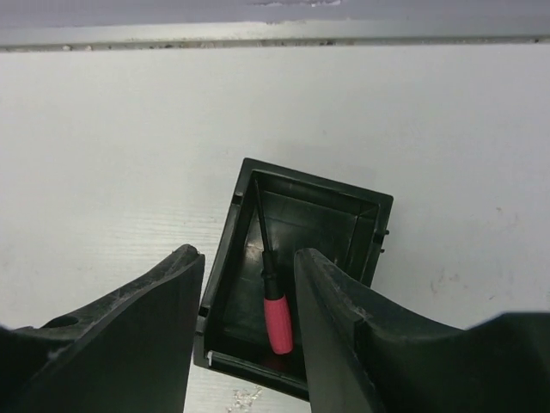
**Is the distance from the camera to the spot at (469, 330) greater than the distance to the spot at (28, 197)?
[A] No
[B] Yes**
[A]

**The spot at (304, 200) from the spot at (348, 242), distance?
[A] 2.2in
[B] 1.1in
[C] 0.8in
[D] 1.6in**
[A]

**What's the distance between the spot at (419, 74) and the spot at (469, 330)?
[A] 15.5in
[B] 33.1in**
[A]

